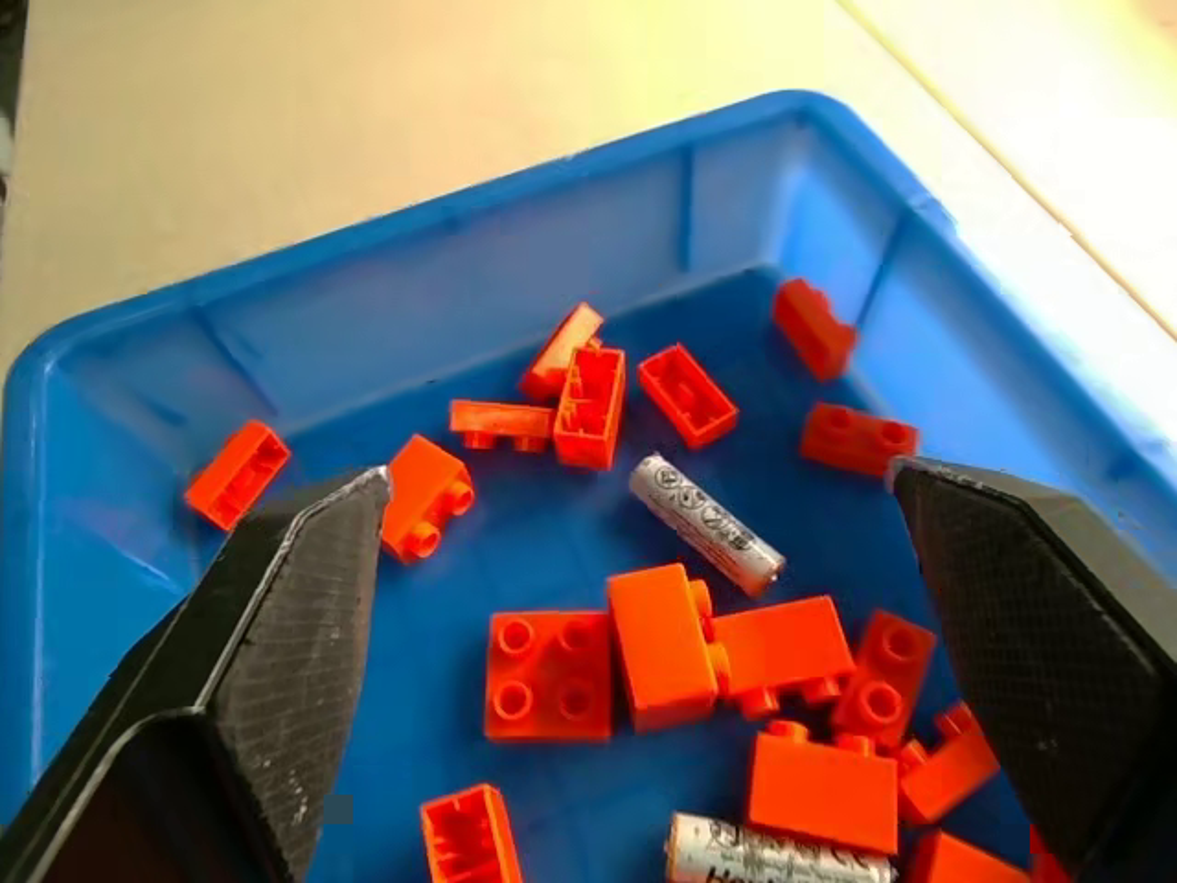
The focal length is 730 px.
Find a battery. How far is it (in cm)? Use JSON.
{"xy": [708, 525], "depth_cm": 18.9}
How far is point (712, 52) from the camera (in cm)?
30.9
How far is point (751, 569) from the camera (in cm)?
18.4
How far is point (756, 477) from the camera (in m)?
0.21
